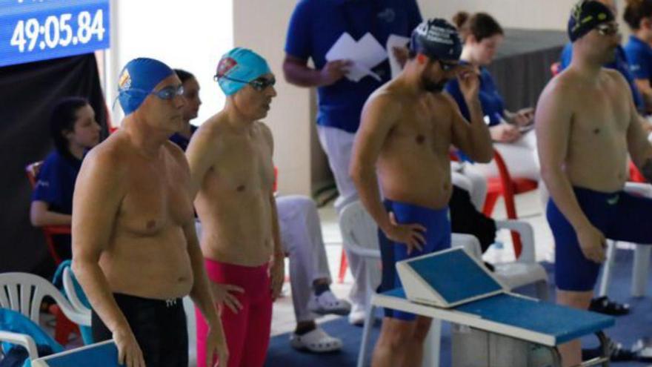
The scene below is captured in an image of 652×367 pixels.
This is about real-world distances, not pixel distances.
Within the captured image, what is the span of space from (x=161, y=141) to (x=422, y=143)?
95.9 inches

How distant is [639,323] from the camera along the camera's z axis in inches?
506

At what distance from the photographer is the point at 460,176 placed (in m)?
13.7

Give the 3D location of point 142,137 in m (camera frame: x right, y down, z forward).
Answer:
(-0.51, -0.13, 6.75)

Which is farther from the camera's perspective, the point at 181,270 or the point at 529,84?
the point at 529,84

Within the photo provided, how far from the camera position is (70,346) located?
1182cm

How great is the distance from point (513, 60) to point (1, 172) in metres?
10.3

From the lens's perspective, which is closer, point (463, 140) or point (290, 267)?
point (463, 140)

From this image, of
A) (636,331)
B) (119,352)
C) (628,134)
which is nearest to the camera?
(119,352)

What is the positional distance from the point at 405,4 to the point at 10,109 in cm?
228

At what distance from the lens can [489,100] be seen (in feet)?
50.1

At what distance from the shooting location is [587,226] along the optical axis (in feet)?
31.8

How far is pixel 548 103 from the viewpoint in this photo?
384 inches

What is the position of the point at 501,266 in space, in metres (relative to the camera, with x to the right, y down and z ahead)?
(0.87, 0.41, 12.09)

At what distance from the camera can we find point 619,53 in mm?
14492

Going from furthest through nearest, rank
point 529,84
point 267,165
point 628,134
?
point 529,84
point 628,134
point 267,165

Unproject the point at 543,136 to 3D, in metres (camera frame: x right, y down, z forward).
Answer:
(0.87, -0.19, 9.76)

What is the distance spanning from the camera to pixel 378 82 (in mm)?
12289

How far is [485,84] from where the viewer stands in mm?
15328

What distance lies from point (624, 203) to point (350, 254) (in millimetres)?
2402

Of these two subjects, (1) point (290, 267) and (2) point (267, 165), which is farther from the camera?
(1) point (290, 267)

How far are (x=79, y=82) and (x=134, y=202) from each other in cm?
696

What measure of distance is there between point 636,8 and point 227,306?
798 centimetres
